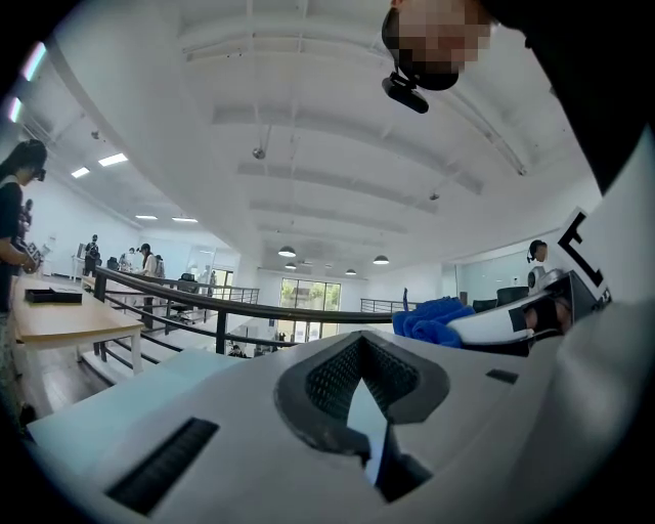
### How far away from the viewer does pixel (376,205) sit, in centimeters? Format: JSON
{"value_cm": 418.9}

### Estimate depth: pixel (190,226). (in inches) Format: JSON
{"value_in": 176.3}

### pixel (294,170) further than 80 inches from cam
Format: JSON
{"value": true}

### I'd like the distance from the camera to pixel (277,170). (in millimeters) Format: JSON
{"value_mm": 3242}

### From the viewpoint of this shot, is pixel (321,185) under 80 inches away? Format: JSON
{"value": false}

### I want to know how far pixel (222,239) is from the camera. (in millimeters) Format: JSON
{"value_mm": 3692}

